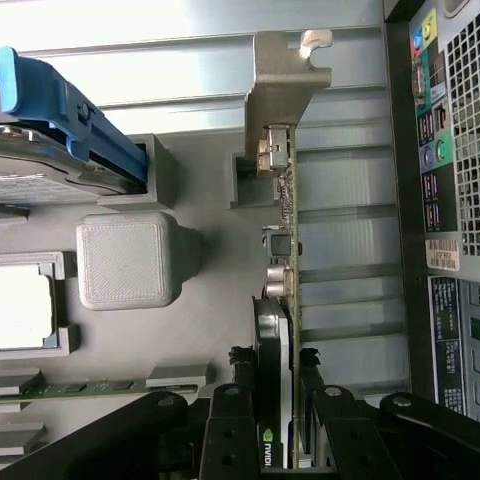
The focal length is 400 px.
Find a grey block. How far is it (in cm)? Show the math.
Location: (137, 257)
Edges: (136, 213), (141, 307)
Size in the image = sqrt((141 - 136)**2 + (307 - 213)**2) = 94 px
True size ~ 2.8 cm
Depth = focal length * true size / size in the image = 400 * 2.8 / 94 = 11.9 cm
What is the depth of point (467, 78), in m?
0.189
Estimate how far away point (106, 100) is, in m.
0.259
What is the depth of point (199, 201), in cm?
25.8
